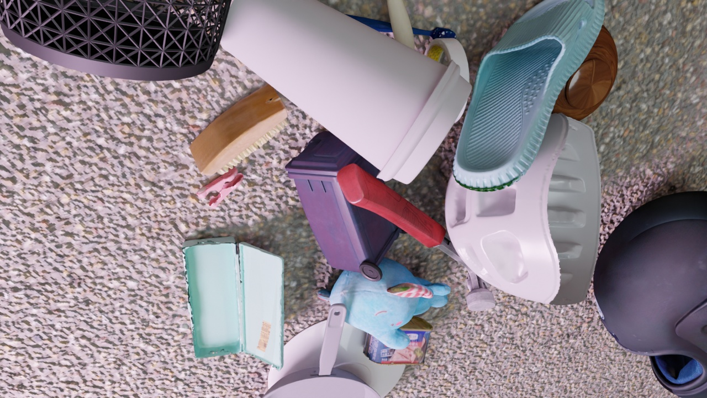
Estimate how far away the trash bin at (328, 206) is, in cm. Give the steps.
Edge pixels: (317, 133), (379, 279)
Actual size across the view ≈ 18.7 cm
Size in pixels = √((379 - 317)² + (279 - 133)²) = 159 px
Focal length ≈ 510 px
Distance from the camera = focal length × actual size / size in pixels = 510 × 18.7 / 159 = 60.0 cm
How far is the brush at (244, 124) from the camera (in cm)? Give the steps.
Edge pixels: (196, 165), (281, 98)
Actual size across the view ≈ 11.9 cm
Size in pixels = √((281 - 196)² + (165 - 98)²) = 108 px
Distance from the camera = focal length × actual size / size in pixels = 510 × 11.9 / 108 = 56.2 cm
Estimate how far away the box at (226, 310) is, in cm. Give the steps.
Edge pixels: (229, 236), (229, 354)
Actual size across the view ≈ 15.4 cm
Size in pixels = 354 - 236 = 118 px
Distance from the camera = focal length × actual size / size in pixels = 510 × 15.4 / 118 = 66.6 cm
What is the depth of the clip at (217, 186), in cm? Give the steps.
Edge pixels: (199, 198), (236, 168)
Actual size across the view ≈ 5.7 cm
Size in pixels = √((236 - 199)² + (198 - 168)²) = 48 px
Distance from the camera = focal length × actual size / size in pixels = 510 × 5.7 / 48 = 60.6 cm
